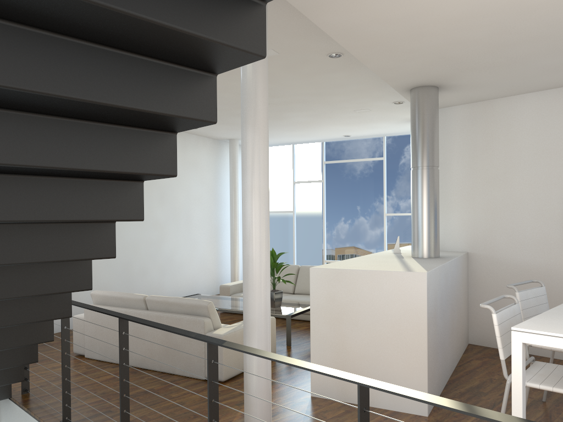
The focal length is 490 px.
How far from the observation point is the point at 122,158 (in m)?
1.68

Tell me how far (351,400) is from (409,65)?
7.35 ft

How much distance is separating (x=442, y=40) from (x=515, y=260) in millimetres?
2203

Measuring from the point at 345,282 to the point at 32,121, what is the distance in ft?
6.84

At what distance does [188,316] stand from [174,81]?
2.37m

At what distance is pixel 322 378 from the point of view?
3.15 meters

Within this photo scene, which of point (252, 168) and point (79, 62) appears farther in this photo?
point (252, 168)

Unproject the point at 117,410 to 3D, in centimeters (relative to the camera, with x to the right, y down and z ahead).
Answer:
(-101, 114, 299)

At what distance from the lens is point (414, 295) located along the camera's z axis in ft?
9.42

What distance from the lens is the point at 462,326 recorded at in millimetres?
4103

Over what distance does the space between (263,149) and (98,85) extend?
4.16 feet

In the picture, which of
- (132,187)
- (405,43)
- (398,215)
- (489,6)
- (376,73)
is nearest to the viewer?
(132,187)

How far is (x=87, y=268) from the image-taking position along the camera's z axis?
2.35m

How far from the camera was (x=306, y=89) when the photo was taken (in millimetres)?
4687

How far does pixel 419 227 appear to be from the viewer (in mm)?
3860

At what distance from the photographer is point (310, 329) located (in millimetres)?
3188

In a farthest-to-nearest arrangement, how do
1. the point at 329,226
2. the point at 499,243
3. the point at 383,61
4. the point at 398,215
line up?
the point at 329,226 > the point at 398,215 > the point at 499,243 > the point at 383,61

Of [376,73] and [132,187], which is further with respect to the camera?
[376,73]

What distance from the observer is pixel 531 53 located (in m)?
3.10

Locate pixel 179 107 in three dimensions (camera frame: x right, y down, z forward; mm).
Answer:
(-327, -373, 1561)

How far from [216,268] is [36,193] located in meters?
5.91

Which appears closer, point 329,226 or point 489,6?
point 489,6

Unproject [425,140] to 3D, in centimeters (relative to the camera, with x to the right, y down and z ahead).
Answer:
(113, -65, 383)
